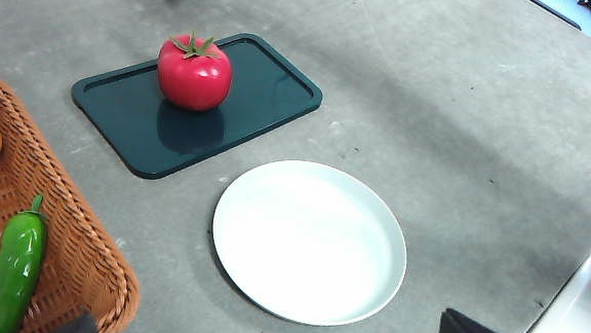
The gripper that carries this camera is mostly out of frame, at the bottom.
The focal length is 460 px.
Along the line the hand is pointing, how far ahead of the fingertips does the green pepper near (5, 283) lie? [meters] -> Around 0.193 meters to go.
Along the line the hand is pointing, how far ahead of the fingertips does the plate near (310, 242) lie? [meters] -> Around 0.311 meters to go.
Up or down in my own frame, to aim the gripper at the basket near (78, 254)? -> For pointing at the basket near (78, 254), the required vertical shift in the gripper's own frame is down.
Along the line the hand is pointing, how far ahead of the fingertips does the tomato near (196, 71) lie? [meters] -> Around 0.410 meters to go.
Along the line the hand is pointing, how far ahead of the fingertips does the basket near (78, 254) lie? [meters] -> Around 0.220 meters to go.
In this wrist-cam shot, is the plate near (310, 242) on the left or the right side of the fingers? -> It's right for the plate near (310, 242).
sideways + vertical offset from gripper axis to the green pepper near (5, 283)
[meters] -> It's 0.192 meters to the left and 0.095 meters down in the gripper's frame.
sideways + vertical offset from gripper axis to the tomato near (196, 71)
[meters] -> The alignment correction needed for the tomato near (196, 71) in the tool frame is 0.079 meters to the left and 0.038 meters up.
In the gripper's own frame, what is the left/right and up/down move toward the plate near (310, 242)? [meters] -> In the tool frame, pointing the fingers straight at the plate near (310, 242) calls for a shift of 0.038 meters to the right and 0.115 meters down.
